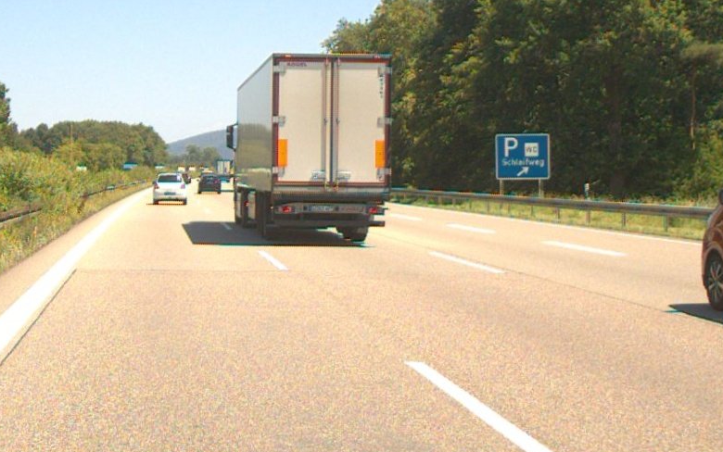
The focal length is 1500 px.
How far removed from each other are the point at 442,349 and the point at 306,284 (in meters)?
7.41

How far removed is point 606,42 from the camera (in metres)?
78.6

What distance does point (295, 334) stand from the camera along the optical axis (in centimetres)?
1443

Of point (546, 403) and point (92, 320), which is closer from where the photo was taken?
point (546, 403)

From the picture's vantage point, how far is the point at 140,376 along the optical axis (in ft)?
37.1

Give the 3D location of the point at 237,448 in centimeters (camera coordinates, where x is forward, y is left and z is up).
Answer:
(838, 69, -118)

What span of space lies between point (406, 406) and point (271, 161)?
21481mm

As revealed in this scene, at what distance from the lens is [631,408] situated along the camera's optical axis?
33.6 ft

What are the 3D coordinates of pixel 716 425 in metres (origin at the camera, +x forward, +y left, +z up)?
(9.64, -2.18, -1.17)

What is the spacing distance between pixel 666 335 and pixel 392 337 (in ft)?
8.96

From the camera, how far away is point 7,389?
10.3 meters

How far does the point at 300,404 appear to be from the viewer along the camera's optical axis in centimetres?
1003

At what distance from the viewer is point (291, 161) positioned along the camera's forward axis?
31.5 meters

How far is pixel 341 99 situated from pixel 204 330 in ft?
57.2

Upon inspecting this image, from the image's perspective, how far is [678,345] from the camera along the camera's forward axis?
14272mm

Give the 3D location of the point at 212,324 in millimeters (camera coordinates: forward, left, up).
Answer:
(15091, 1501, -954)

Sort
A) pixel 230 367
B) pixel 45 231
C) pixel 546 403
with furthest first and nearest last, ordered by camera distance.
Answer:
pixel 45 231 → pixel 230 367 → pixel 546 403

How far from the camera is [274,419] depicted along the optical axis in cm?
936

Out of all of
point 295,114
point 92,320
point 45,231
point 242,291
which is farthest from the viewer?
point 45,231

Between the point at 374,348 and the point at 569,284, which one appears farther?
the point at 569,284

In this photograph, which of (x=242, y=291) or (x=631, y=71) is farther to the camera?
(x=631, y=71)

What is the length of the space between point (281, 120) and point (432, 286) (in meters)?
10.9

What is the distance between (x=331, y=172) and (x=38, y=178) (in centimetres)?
806
